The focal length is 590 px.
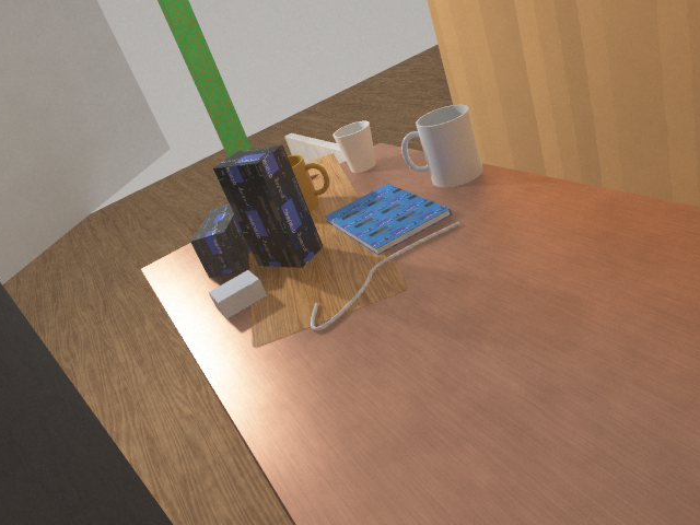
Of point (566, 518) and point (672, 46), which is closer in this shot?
point (566, 518)

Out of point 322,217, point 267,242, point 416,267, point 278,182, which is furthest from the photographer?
point 322,217

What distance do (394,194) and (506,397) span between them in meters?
0.522

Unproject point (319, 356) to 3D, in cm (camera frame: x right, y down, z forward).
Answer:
(-3.6, 11.1, 69.6)

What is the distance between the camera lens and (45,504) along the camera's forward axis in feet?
2.130

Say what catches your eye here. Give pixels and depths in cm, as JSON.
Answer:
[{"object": "book", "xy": [386, 218], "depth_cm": 93.4}, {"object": "box", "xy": [221, 243], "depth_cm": 94.9}]

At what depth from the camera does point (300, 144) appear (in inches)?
107.63

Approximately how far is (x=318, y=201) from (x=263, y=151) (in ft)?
0.859

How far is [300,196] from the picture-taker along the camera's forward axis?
897 millimetres

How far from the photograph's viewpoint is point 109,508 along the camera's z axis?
900 mm

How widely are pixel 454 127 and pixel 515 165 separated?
42.6 centimetres

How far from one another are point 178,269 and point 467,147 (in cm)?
55.3

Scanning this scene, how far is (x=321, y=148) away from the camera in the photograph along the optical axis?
2535 mm

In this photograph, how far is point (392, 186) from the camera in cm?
103.8

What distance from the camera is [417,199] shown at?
95.6 cm

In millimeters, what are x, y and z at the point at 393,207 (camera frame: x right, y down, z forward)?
(70, -90, 961)

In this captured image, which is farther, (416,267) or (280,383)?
(416,267)

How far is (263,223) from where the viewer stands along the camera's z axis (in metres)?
0.894
